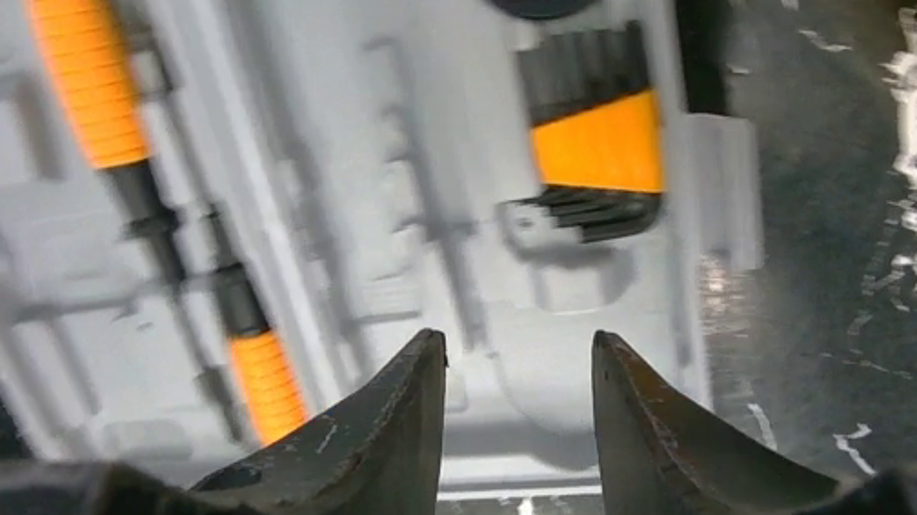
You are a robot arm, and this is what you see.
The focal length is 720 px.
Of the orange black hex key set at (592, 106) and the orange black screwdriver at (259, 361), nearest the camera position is the orange black hex key set.
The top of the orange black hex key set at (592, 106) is 2.1 centimetres above the work surface.
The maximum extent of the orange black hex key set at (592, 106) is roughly 5.9 centimetres.
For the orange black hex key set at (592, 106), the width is 3.5 centimetres.
